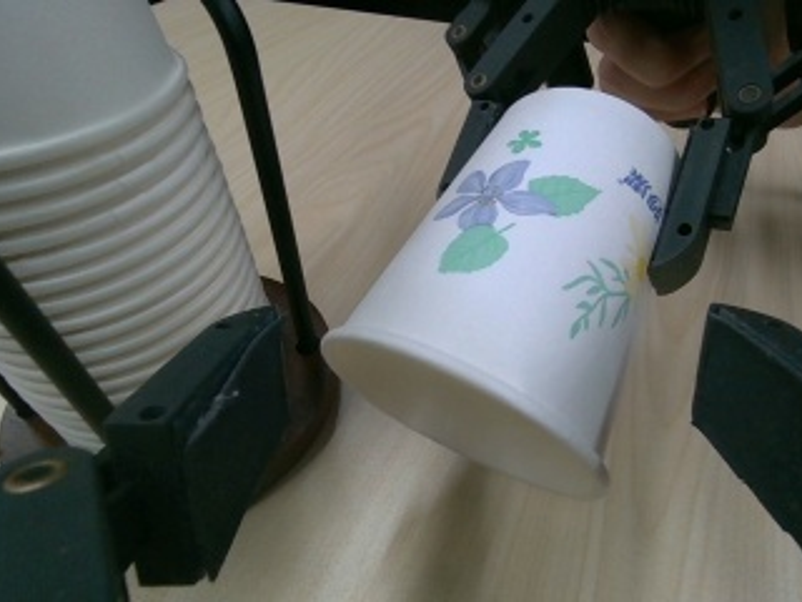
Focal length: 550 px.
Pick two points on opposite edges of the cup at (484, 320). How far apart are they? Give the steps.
Actual size ≈ 8.6 cm
Opposite edges: (457, 450), (534, 94)
Size in the image = √((534 - 457)² + (450 - 94)²) = 364 px
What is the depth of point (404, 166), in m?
0.31
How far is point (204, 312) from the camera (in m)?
0.14
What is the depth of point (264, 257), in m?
0.25
